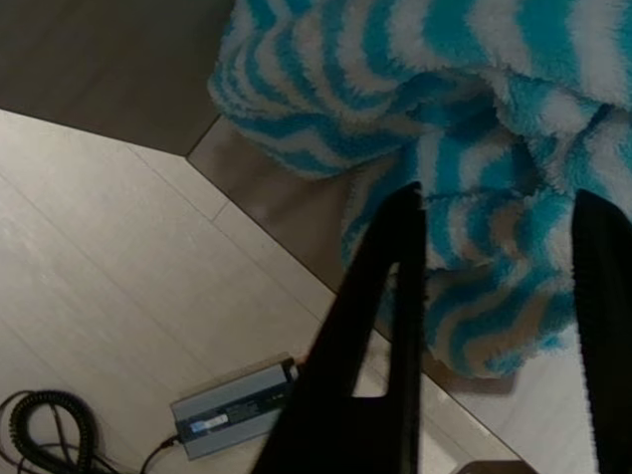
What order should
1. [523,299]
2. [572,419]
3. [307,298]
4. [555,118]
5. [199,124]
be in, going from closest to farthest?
[555,118] → [523,299] → [572,419] → [199,124] → [307,298]

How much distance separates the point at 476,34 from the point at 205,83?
6.74 inches

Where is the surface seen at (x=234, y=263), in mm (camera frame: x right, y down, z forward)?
(-128, 43, 1113)

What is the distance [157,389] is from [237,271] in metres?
0.26

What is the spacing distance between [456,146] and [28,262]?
3.914 feet

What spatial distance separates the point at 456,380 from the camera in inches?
10.35

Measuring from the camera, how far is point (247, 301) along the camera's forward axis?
110.9 cm

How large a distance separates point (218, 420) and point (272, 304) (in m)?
0.23

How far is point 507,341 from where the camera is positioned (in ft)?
0.63

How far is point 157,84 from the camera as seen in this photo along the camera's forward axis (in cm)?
25.6

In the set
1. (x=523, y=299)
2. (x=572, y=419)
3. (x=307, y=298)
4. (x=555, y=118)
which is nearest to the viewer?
(x=555, y=118)

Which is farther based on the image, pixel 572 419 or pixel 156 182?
pixel 156 182

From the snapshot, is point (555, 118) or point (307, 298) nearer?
point (555, 118)

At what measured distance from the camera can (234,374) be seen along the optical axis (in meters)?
1.13

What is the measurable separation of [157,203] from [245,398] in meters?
0.36

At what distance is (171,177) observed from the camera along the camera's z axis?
3.755 ft

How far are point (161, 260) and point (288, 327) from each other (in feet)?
0.82

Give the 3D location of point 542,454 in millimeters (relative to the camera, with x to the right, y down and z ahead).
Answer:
(93, 89, 252)

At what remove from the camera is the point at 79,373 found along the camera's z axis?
123.0 cm

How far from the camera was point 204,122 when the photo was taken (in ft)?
0.98

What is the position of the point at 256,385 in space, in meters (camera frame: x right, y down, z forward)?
(-0.093, 0.248, 1.115)

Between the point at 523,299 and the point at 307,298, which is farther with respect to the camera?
the point at 307,298

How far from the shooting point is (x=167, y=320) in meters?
1.16
